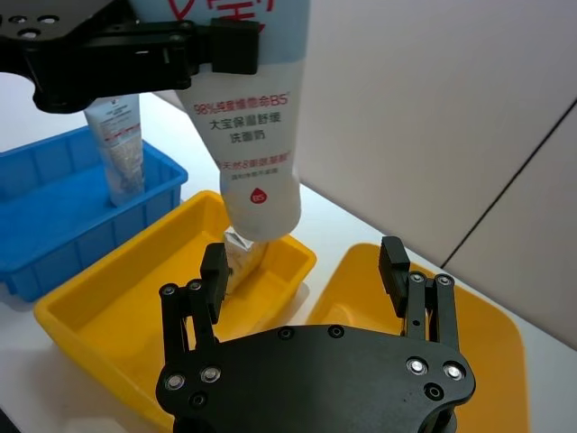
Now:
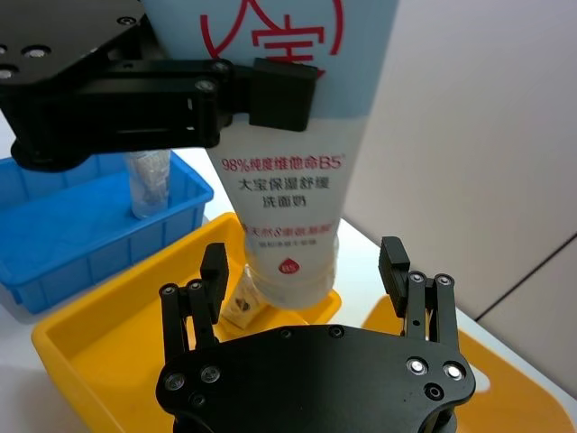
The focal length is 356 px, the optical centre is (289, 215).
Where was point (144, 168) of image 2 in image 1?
[119, 156]
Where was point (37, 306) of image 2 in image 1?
[32, 293]
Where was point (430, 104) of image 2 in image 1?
[378, 72]
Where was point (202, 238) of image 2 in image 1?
[182, 215]
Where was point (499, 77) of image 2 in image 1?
[434, 41]
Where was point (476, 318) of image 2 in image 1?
[441, 265]
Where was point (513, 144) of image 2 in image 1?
[453, 101]
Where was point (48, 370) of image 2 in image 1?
[56, 341]
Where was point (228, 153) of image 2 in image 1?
[198, 99]
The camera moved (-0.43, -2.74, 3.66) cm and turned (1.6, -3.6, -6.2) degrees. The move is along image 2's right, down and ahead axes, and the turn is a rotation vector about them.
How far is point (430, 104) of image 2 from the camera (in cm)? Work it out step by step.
Same point in image 1: (378, 72)
Lens distortion: small
Without the rotation = (378, 72) rotated by (-1.6, 3.6, 6.2) degrees = (416, 92)
Shift in x = 416 - 430 = -14 px
Pixels from centre = 416 - 289 = 127 px
Depth = (focal length * move right - pixels from centre * move ahead) / shift = (356 * (-0.43) - 127 * 3.66) / (-14) = (-153.08 - 464.82) / (-14) = -617.9 / (-14) = 44.1 cm
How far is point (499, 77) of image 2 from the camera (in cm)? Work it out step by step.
Same point in image 1: (434, 41)
Lens distortion: small
Without the rotation = (434, 41) rotated by (-1.6, 3.6, 6.2) degrees = (477, 66)
Shift in x = 477 - 499 = -22 px
Pixels from centre = 477 - 289 = 188 px
Depth = (focal length * move right - pixels from centre * move ahead) / shift = (356 * (-0.43) - 188 * 3.66) / (-22) = (-153.08 - 688.08) / (-22) = -841.16 / (-22) = 38.2 cm
